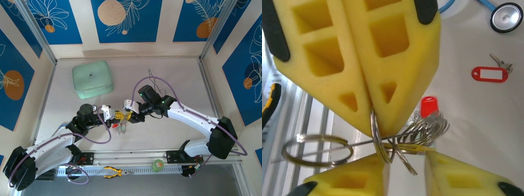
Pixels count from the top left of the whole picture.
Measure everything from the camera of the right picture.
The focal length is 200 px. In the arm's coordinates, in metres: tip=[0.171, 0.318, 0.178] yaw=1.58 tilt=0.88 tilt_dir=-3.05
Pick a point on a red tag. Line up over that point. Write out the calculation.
Red tag: pixel (429, 105)
Spot straight below the gripper: (418, 170)
Error right in the image: about 0.016 m
Error up in the image: about 0.077 m
Image right, in the arm's axes = (cos(yaw), sin(yaw)) = (cos(1.58), sin(1.58)) = (-0.009, 1.000)
Image up, in the arm's axes = (-sin(yaw), cos(yaw)) = (-1.000, -0.009)
Move = error right * image right + error up * image up = 0.016 * (-0.009, 1.000) + 0.077 * (-1.000, -0.009) = (-0.077, 0.015) m
New position = tip + move = (0.171, 0.318) + (-0.077, 0.015) = (0.094, 0.333) m
Length of the move = sqrt((-0.077)^2 + 0.015^2) = 0.078 m
Already lined up (within 0.02 m)? 0.078 >= 0.02, so no
